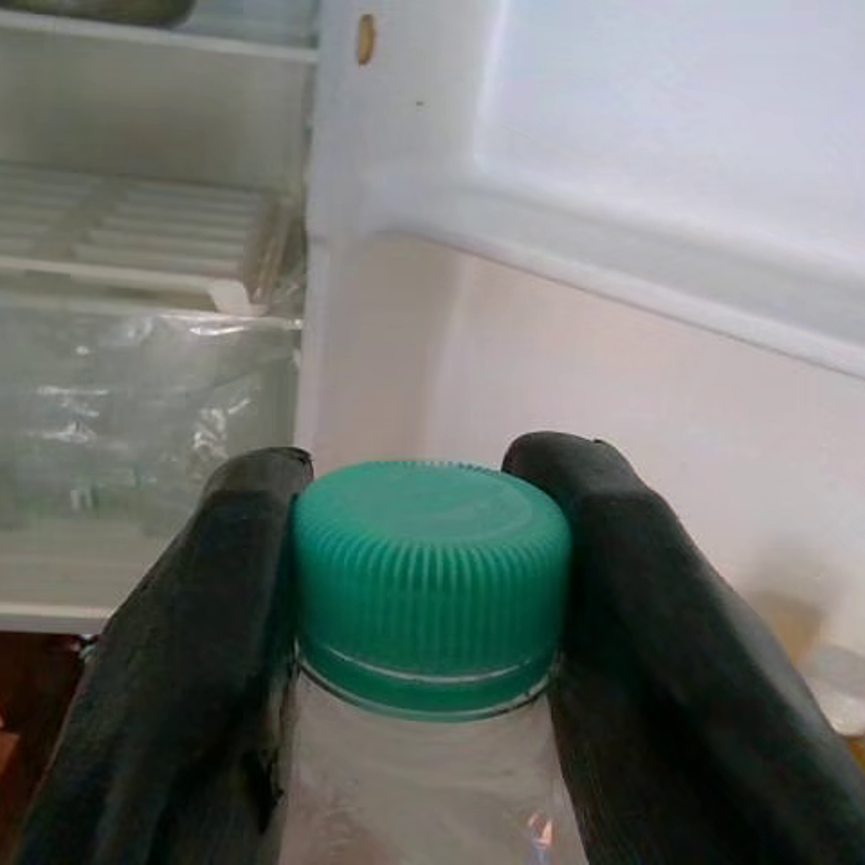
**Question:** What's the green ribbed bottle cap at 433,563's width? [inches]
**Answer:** 1.1 in

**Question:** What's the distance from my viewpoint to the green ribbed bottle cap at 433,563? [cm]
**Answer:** 6.7 cm

